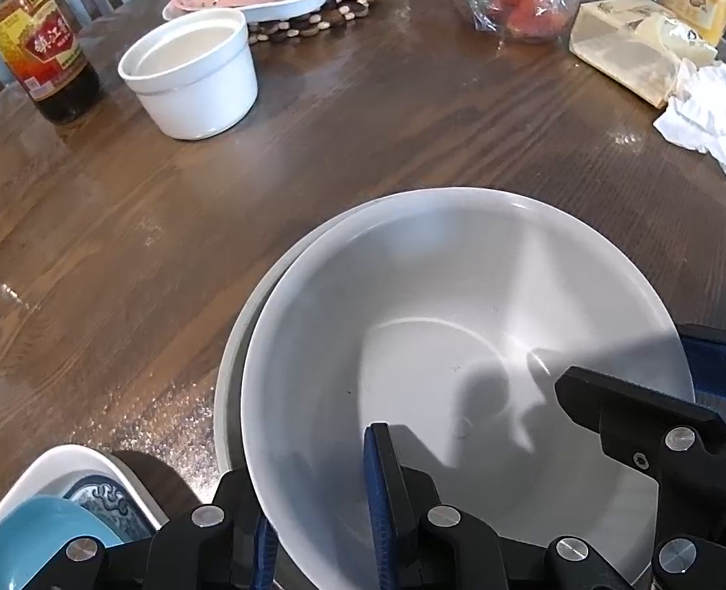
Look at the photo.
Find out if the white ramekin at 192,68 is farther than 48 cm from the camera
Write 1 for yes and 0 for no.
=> 0
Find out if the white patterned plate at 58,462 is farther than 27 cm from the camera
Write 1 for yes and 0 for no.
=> 0
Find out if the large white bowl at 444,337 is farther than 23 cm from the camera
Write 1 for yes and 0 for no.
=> 0
